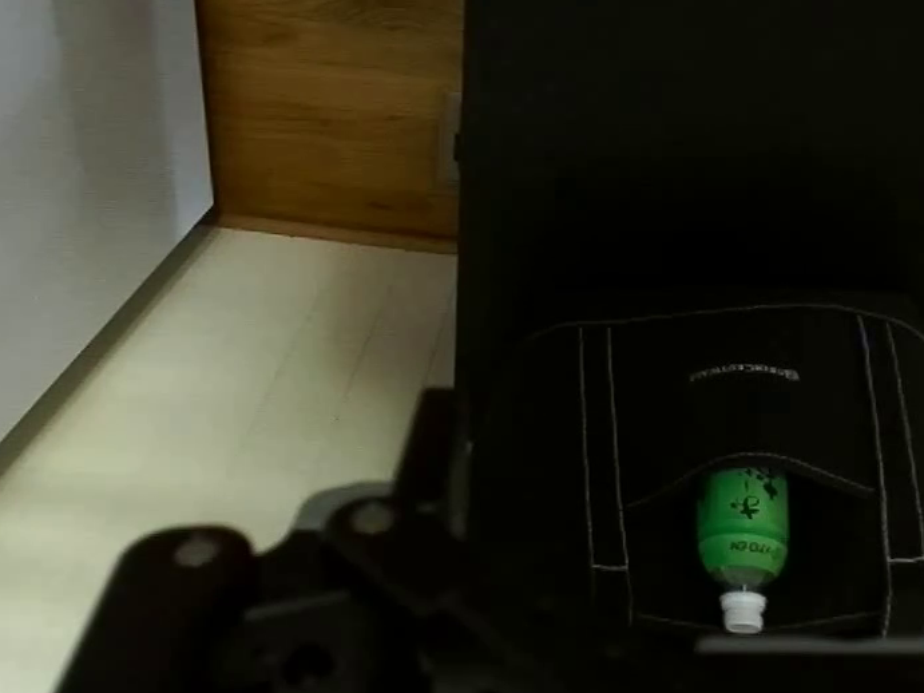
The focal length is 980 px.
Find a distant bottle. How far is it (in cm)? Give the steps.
Position in the image: (742, 531)
Edge pixels: (700, 550), (786, 550)
Size in the image = 786 - 700 = 86 px
Physical size ≈ 5.9 cm
Distance from the camera = focal length · physical size / size in the image = 980 · 5.9 / 86 = 67.2 cm
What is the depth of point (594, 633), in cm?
8.9
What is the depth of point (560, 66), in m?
0.769
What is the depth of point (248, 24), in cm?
127.5
